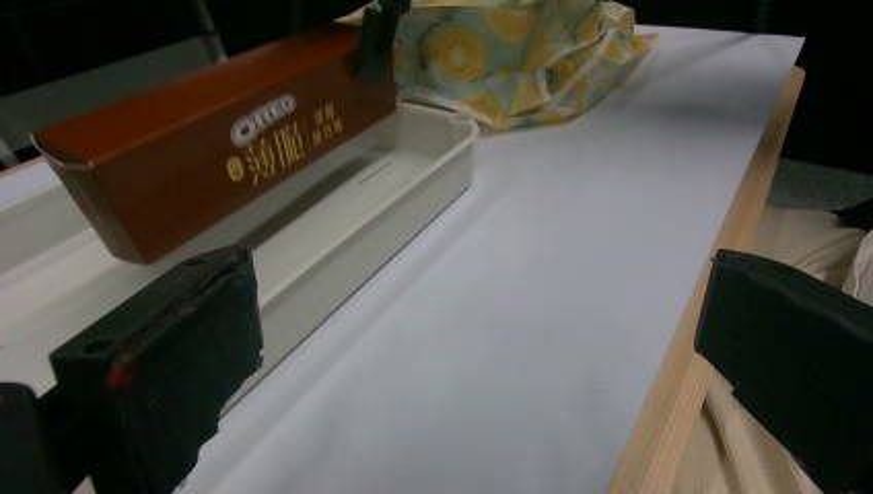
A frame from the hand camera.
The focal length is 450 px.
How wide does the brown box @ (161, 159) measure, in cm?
Just about 6.9 centimetres.
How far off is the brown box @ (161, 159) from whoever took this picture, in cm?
About 19.1 centimetres.
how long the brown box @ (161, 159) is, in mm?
Around 189 millimetres long.
